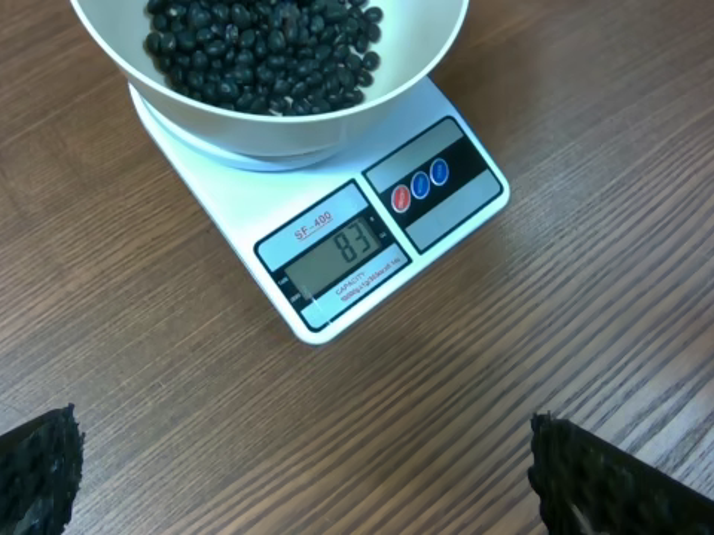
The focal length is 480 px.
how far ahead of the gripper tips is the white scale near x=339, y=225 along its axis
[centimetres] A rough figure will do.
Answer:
Roughly 17 centimetres
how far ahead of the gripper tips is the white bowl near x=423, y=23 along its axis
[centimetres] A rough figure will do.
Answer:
Roughly 19 centimetres
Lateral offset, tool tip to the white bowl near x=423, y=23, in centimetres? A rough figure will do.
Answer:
Right 5 centimetres
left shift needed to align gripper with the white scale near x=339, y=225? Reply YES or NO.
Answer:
NO
